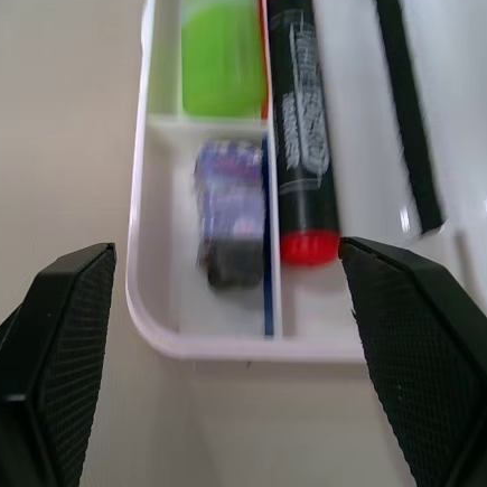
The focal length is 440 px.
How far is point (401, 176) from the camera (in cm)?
13.9
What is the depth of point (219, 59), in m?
0.135
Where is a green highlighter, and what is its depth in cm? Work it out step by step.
Position in the image: (223, 50)
Edges: (181, 33), (260, 33)
Size in pixels = 260 - 181 = 79 px
Real size: about 2.5 cm
Distance = focal length * real size / size in pixels = 440 * 2.5 / 79 = 13.9 cm
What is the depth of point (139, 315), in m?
0.117
